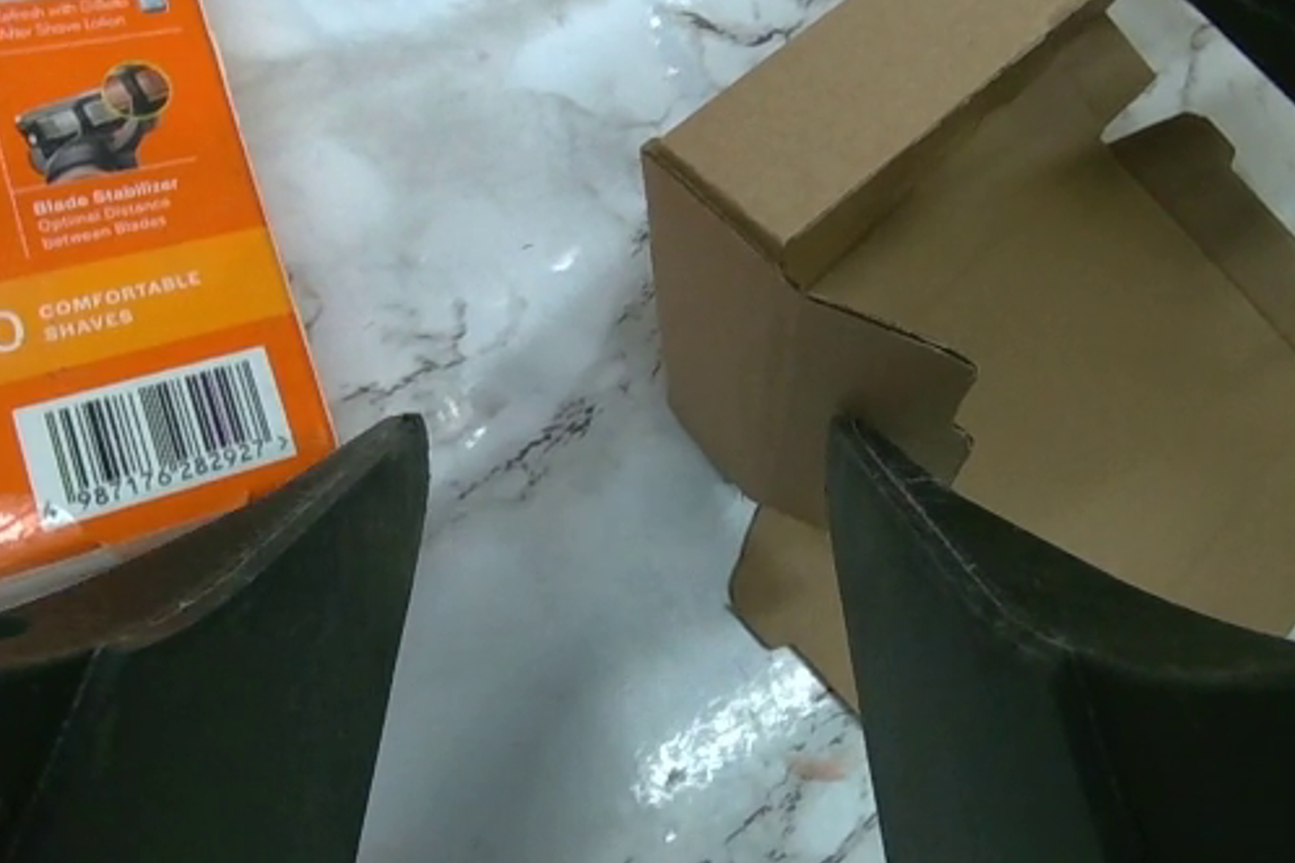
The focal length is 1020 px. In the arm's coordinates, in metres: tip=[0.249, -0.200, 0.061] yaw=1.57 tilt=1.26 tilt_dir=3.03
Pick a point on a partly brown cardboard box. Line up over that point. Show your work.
Partly brown cardboard box: pixel (906, 240)
Where the gripper would land: (550, 502)
Gap right in the image ~ 0.080 m
Gap up in the image ~ 0.064 m
Image right, in the arm's axes = (cos(yaw), sin(yaw)) = (cos(1.57), sin(1.57)) = (0.001, 1.000)
Image up, in the arm's axes = (-sin(yaw), cos(yaw)) = (-1.000, 0.001)
Move = gap right * image right + gap up * image up = 0.080 * (0.001, 1.000) + 0.064 * (-1.000, 0.001) = (-0.064, 0.080) m
New position = tip + move = (0.249, -0.200) + (-0.064, 0.080) = (0.185, -0.120) m
Length of the move = sqrt((-0.064)**2 + 0.080**2) = 0.102 m
Lined up before the move (within 0.02 m)? 0.102 >= 0.02, so no
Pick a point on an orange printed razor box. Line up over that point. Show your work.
Orange printed razor box: pixel (68, 354)
Where the gripper would land: (550, 502)
Gap right in the image ~ -0.079 m
Gap up in the image ~ 0.013 m
Image right, in the arm's axes = (cos(yaw), sin(yaw)) = (cos(1.57), sin(1.57)) = (0.001, 1.000)
Image up, in the arm's axes = (-sin(yaw), cos(yaw)) = (-1.000, 0.001)
Move = gap right * image right + gap up * image up = -0.079 * (0.001, 1.000) + 0.013 * (-1.000, 0.001) = (-0.013, -0.079) m
New position = tip + move = (0.249, -0.200) + (-0.013, -0.079) = (0.236, -0.279) m
Length of the move = sqrt((-0.013)**2 + (-0.079)**2) = 0.080 m
Lined up before the move (within 0.02 m)? 0.080 >= 0.02, so no
